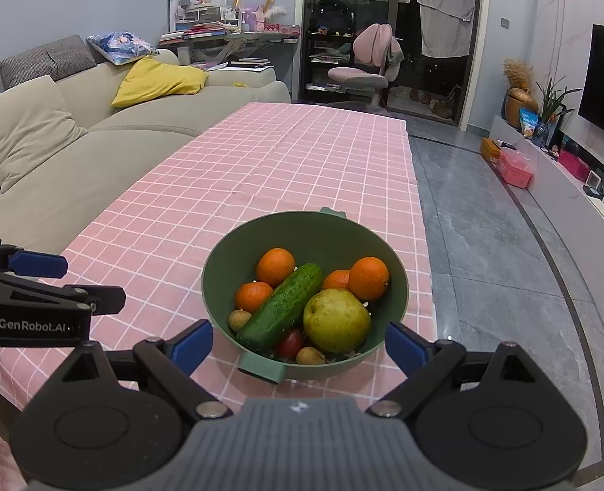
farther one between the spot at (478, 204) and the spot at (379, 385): The spot at (478, 204).
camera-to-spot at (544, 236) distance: 116.7 cm.
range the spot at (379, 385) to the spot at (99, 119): 139.4 cm.
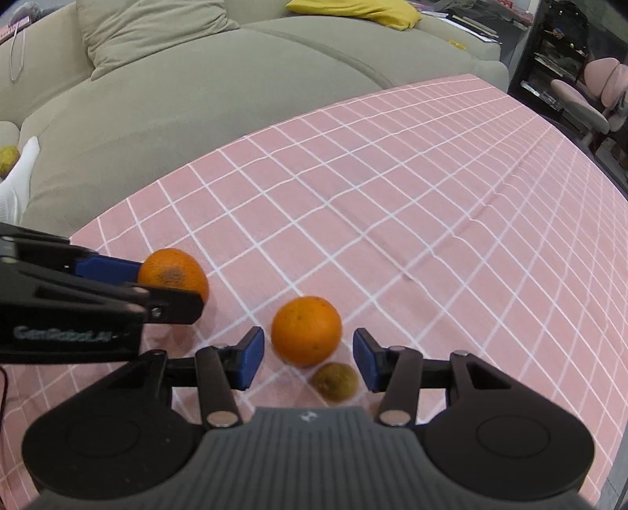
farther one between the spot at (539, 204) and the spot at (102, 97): The spot at (102, 97).
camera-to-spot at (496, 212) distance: 27.6 cm.
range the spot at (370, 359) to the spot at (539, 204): 36.0 cm.
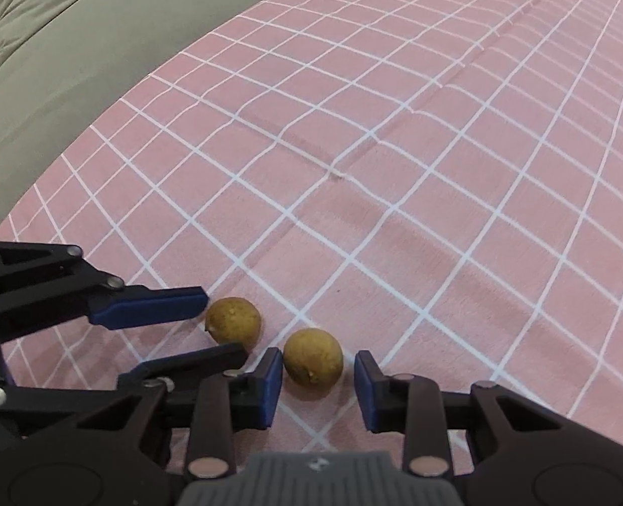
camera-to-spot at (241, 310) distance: 16.7 cm.
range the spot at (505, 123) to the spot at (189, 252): 21.7 cm.
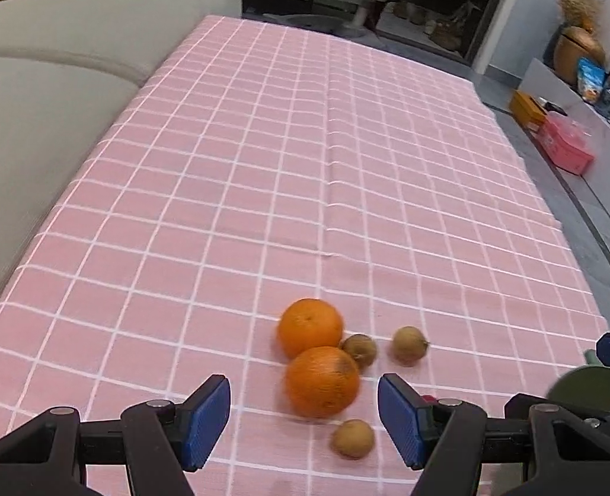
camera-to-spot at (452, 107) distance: 75.0 cm.
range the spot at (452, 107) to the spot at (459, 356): 56.1 cm.
